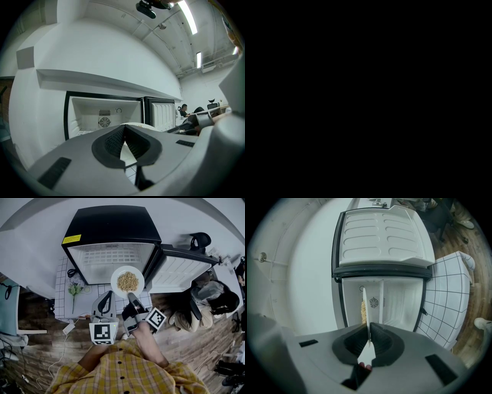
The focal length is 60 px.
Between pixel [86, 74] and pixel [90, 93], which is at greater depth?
Probably pixel [86, 74].
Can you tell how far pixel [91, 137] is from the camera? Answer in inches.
Estimated at 2.4 in.
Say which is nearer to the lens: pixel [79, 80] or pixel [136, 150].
Looks like pixel [136, 150].
